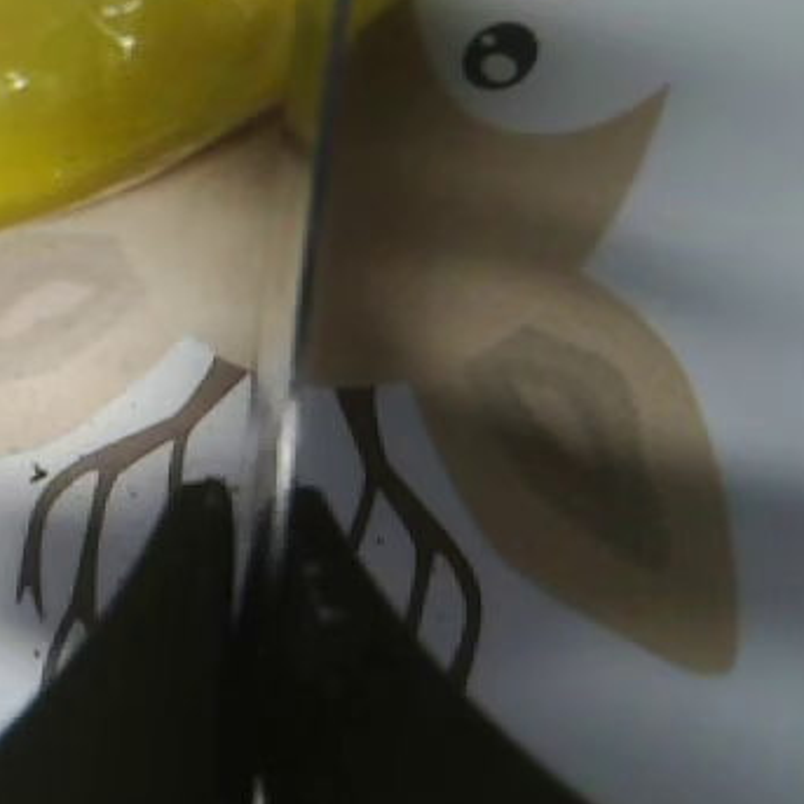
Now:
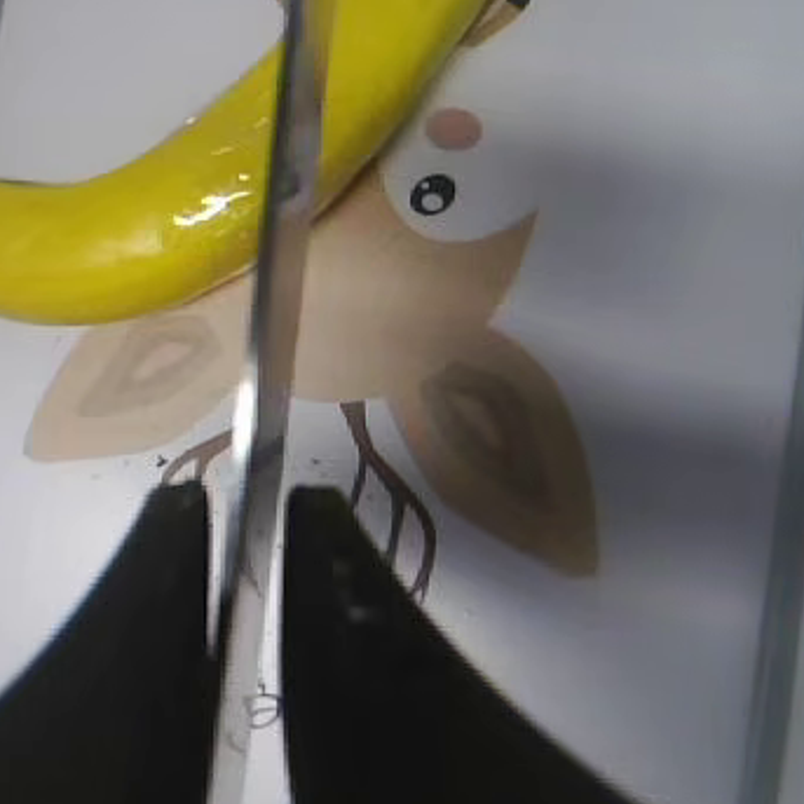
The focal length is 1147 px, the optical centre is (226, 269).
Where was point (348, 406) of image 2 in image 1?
[348, 394]
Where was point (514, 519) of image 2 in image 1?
[607, 581]
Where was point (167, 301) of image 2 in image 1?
[60, 212]
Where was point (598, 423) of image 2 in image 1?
[746, 433]
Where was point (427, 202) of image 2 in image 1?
[491, 68]
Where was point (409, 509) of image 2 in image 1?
[441, 562]
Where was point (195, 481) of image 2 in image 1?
[93, 508]
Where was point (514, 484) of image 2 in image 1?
[609, 526]
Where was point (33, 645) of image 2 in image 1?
out of view
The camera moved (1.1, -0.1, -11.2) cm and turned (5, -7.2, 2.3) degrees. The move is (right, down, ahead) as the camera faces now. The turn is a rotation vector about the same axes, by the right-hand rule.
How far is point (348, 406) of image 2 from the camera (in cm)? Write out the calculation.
Same point in image 1: (348, 394)
Lens distortion: small
Corrected for the turn = (348, 394) rotated by (-5, 7.2, -2.3) degrees = (506, 492)
Parallax in x = 506 - 348 = 158 px
Pixels from centre = 506 - 226 = 280 px
Depth = (focal length · move right - pixels from centre · move ahead) / parallax = (1147 · 1.1 - 280 · (-11.2)) / 158 = (1261.7 - (-3136)) / 158 = 4397.7 / 158 = 27.8 cm
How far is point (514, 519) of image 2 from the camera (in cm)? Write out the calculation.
Same point in image 1: (607, 581)
Lens distortion: small
Corrected for the turn = (607, 581) rotated by (-5, 7.2, -2.3) degrees = (805, 692)
Parallax in x = 805 - 514 = 291 px
Pixels from centre = 805 - 226 = 579 px
Depth = (focal length · move right - pixels from centre · move ahead) / parallax = (1147 · 1.1 - 579 · (-11.2)) / 291 = (1261.7 - (-6484.8)) / 291 = 7746.5 / 291 = 26.6 cm
